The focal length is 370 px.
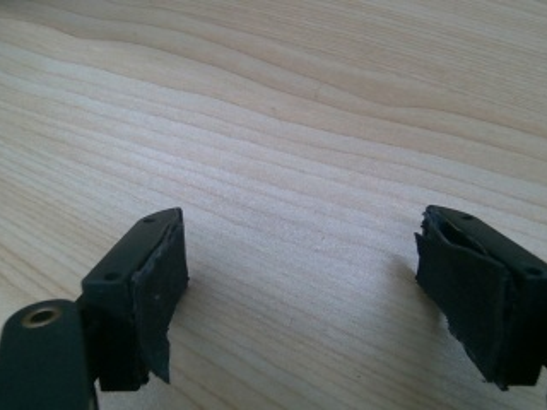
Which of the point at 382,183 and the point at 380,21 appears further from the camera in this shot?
the point at 380,21

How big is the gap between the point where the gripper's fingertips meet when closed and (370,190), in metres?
0.027

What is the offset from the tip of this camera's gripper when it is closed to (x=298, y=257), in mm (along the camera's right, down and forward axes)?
(-1, 9, -2)

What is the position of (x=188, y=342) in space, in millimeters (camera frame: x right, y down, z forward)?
(-22, 36, 98)

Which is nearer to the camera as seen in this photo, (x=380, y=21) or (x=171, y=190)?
(x=171, y=190)

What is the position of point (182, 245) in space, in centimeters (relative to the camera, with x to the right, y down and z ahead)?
(-2.1, 0.9, 8.5)

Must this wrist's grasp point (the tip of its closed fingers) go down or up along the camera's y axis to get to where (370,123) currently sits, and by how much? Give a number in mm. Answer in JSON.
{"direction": "up", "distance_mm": 36}

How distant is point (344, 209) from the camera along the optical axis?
0.389 feet

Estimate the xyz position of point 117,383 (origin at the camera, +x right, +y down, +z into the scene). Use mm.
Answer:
(-27, 31, 65)

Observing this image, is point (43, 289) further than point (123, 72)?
No

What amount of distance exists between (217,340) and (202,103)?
0.285 feet

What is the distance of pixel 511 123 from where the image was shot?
13.7cm

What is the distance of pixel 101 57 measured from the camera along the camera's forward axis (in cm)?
15.5

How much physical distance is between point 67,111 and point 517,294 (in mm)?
149

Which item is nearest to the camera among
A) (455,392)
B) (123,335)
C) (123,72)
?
(123,335)

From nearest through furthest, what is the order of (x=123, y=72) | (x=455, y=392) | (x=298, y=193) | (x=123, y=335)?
(x=123, y=335) < (x=455, y=392) < (x=298, y=193) < (x=123, y=72)

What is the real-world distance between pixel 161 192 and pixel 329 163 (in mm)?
57

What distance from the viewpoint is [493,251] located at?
0.223 ft

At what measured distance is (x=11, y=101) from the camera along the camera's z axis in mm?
141

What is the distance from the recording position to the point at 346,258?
11.0 centimetres

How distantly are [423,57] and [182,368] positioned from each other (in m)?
0.148

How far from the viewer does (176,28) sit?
0.164 metres

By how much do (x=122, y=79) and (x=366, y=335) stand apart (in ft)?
0.426

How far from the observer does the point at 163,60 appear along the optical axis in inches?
6.05

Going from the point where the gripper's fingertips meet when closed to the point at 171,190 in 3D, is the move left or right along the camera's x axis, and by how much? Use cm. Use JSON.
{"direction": "left", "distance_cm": 4.2}

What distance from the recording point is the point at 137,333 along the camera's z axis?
6.2 cm
